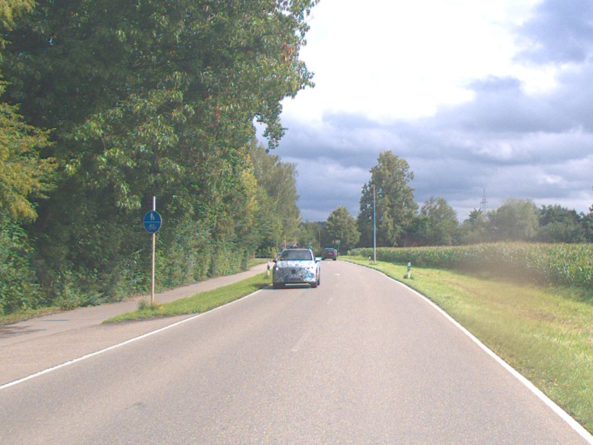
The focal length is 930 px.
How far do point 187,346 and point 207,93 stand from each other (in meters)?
16.9

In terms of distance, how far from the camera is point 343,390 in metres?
10.2

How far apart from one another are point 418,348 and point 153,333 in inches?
250

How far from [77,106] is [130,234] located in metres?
8.44

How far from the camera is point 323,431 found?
8.05 metres

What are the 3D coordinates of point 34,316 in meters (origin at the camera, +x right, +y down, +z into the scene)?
(-7.56, 2.61, 28.06)

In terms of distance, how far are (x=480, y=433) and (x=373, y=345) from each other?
24.4 feet

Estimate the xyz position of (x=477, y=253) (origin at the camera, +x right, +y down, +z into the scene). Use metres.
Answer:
(13.18, 2.12, 67.14)

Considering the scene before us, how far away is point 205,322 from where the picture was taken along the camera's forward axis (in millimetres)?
21575

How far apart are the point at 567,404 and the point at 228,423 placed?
140 inches

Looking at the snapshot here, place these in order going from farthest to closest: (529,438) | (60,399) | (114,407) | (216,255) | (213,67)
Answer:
(216,255) → (213,67) → (60,399) → (114,407) → (529,438)

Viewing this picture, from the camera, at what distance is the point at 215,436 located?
7.87 metres

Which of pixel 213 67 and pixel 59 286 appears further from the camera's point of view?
pixel 213 67

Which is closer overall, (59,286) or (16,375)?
(16,375)

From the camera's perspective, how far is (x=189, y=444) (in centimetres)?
753

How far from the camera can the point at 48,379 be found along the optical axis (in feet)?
39.3

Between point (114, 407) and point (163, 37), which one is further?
point (163, 37)

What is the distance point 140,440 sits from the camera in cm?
784

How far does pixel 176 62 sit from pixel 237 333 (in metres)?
15.5

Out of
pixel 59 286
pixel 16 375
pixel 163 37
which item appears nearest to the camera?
pixel 16 375

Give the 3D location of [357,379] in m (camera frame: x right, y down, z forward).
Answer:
(0.73, 1.80, 11.13)

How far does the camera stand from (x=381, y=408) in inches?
356

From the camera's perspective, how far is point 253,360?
13.2m
